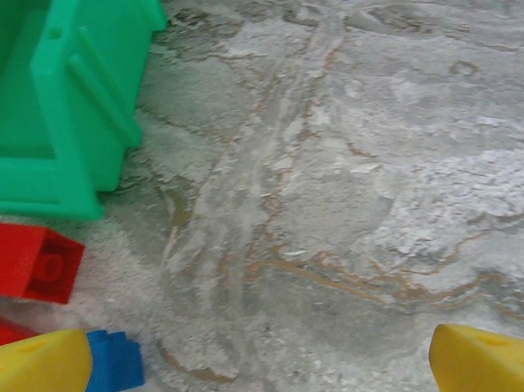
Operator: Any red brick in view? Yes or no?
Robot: yes
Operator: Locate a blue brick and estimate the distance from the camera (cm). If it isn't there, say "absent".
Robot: [114, 364], 13.6 centimetres
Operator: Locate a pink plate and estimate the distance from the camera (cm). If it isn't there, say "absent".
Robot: absent
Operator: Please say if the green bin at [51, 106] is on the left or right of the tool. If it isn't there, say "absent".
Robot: left
